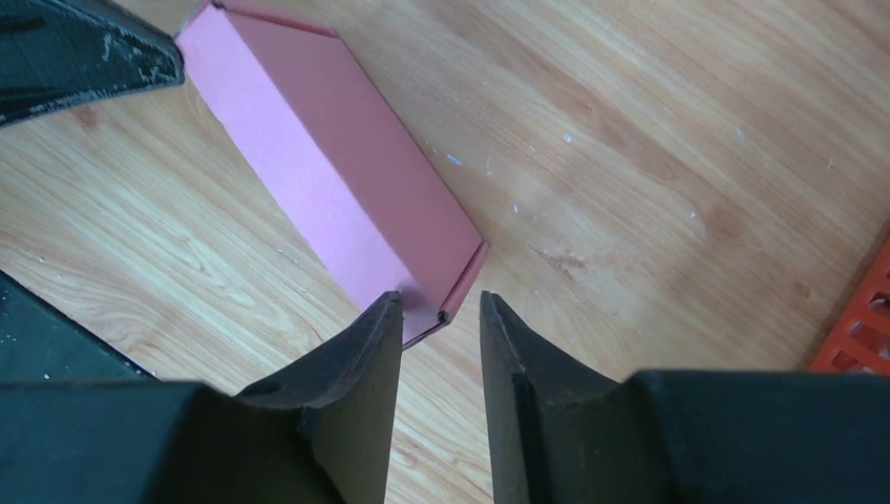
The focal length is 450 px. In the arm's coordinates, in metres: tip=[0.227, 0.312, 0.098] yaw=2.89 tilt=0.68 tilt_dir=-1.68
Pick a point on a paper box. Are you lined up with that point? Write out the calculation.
Paper box: pixel (322, 141)
Going straight down, the gripper lands at: (422, 303)
Offset right in the picture ≈ -0.033 m
Offset up in the picture ≈ 0.052 m
Picture right, in the arm's axes = (cos(yaw), sin(yaw)) = (cos(2.89), sin(2.89)) = (-0.969, 0.249)
Picture up, in the arm's axes = (-sin(yaw), cos(yaw)) = (-0.249, -0.969)
Move = offset right × picture right + offset up × picture up = -0.033 × (-0.969, 0.249) + 0.052 × (-0.249, -0.969) = (0.019, -0.059) m
Goal = tip + move = (0.227, 0.312) + (0.019, -0.059) = (0.246, 0.253) m
Length of the move = √(0.019² + (-0.059)²) = 0.062 m
Lined up (within 0.02 m)? 0.062 ≥ 0.02, so no
